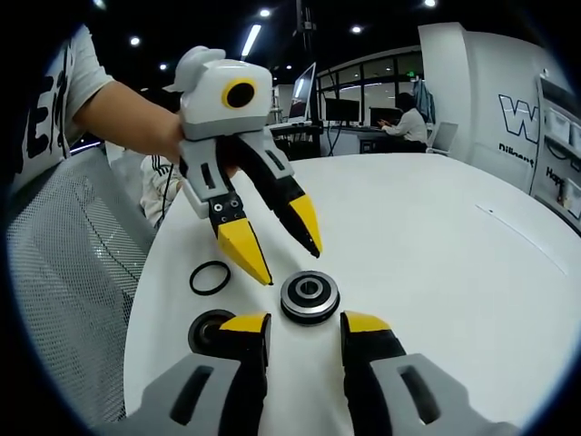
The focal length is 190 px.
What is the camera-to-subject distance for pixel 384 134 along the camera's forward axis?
1807 millimetres

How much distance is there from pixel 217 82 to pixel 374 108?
11.921 ft

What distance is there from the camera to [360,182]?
37.4 cm

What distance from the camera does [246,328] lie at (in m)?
0.085

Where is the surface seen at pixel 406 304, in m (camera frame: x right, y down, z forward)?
(0.085, 0.065, 0.128)

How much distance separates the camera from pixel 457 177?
430mm

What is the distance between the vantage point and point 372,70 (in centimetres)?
280.6

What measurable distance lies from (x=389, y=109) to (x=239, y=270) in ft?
11.065

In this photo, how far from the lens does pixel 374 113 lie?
9.309 ft

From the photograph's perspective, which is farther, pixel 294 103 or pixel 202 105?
pixel 294 103

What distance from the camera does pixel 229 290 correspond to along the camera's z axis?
155 millimetres

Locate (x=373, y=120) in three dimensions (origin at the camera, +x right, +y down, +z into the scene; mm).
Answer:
(1295, -1812, 2859)

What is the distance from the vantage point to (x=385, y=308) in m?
0.129

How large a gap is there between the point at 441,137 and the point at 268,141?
225.1 centimetres

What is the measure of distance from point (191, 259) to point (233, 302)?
8.8cm

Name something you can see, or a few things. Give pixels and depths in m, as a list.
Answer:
- wheel (309, 296): 0.124 m

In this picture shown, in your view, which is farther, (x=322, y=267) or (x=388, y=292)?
(x=322, y=267)

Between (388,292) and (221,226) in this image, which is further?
(388,292)
